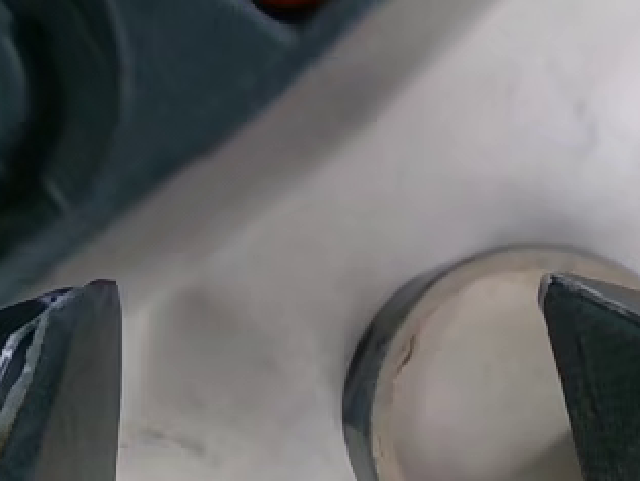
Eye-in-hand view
3D distance between the surface at 506,206 and the surface at 477,62:
2.4 centimetres
the surface at 557,166 ↔ the surface at 331,263 distance:
4.0 centimetres
the surface at 331,263 z distance from camera:
12.5 centimetres
depth to the surface at 506,206:
12.9 centimetres
the surface at 557,166 camera range:
13.2 centimetres
the surface at 477,62 distance to camera:
13.1 centimetres
the surface at 102,329 camera range:
9.4 centimetres
the surface at 202,15 z distance from camera:
10.6 centimetres
